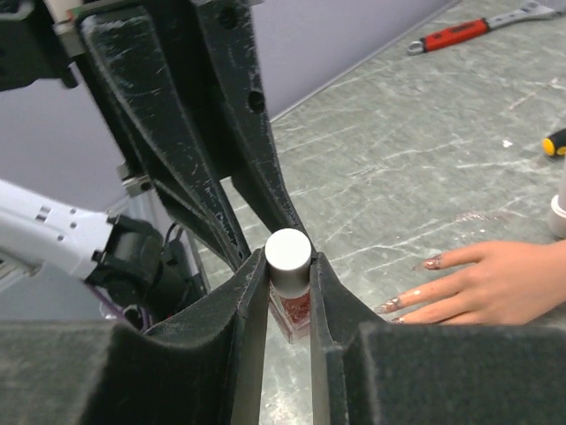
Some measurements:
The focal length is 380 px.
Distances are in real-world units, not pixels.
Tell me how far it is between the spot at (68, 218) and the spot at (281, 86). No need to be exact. Around 46 cm
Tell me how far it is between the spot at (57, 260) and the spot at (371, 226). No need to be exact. Around 36 cm
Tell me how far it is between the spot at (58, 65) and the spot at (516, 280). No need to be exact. Around 39 cm
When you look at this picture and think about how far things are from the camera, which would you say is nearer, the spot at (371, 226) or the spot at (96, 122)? The spot at (371, 226)
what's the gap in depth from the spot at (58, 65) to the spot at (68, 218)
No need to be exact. Around 20 cm
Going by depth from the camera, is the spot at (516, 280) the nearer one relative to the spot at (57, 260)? Yes
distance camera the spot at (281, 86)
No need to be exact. Around 74 cm
